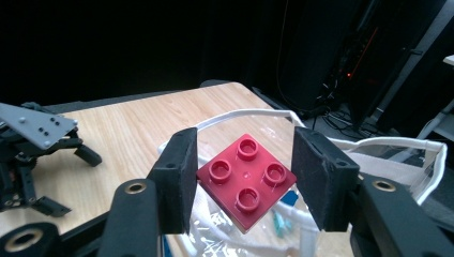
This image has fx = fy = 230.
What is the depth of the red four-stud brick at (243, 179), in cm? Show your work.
Real span ~ 3.1 cm
Endpoints: (218, 205), (270, 153)
Apparent span = sqrt((270 - 218)**2 + (205 - 153)**2) = 74 px
Depth = focal length * real span / apparent span = 230 * 3.1 / 74 = 9.6 cm
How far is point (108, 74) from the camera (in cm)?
125.5
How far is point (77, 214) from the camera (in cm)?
32.6
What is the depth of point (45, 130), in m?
0.278
